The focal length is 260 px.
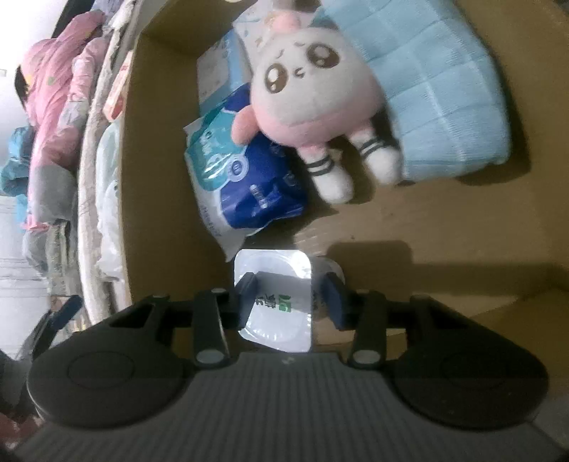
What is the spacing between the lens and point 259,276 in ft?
0.446

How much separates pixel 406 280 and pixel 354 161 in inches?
3.57

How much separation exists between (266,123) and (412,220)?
4.51 inches

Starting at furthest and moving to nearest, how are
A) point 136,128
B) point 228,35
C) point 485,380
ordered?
point 228,35 → point 136,128 → point 485,380

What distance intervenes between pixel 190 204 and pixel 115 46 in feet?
2.901

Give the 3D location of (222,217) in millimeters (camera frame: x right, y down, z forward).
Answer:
(-52, 0, 200)

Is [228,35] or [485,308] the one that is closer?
[485,308]

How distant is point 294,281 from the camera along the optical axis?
126 mm

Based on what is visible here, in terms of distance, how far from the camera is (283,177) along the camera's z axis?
7.38 inches

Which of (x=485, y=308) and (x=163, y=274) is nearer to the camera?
(x=485, y=308)

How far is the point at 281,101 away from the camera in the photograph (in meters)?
0.145

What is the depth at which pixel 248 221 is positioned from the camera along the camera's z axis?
7.68 inches

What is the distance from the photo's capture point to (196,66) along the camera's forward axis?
11.68 inches

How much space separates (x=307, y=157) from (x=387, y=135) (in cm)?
5.7

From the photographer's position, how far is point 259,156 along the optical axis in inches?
7.37

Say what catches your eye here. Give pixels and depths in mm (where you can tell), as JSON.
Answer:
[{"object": "box floor", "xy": [426, 231], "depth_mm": 158}, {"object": "blue wipes pack", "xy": [249, 185], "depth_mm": 188}, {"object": "bunny", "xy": [313, 92], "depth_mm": 135}, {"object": "white tissue pack", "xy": [277, 302], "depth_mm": 129}, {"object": "towel", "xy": [437, 102]}]

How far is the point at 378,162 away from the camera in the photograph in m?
0.158

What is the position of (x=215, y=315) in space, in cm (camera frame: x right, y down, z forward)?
(-2.3, 3.0, 7.6)
